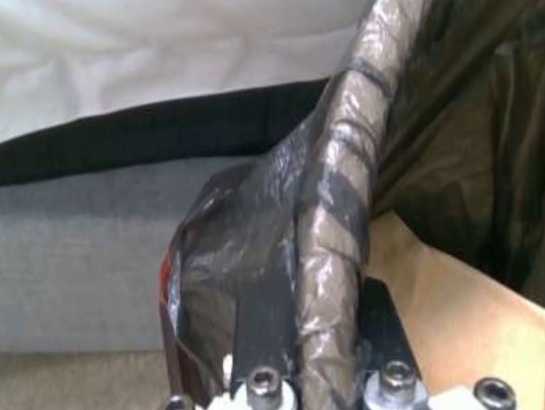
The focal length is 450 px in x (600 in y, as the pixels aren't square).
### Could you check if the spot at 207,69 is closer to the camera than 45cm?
Yes.

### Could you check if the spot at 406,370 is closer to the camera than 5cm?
No.

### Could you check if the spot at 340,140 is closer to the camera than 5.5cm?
No.

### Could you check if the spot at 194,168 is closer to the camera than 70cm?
Yes.

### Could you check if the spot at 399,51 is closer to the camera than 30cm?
Yes.

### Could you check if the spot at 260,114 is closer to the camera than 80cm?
Yes.

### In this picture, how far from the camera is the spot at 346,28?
About 25.2cm.

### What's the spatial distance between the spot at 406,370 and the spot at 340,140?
About 4.3cm.

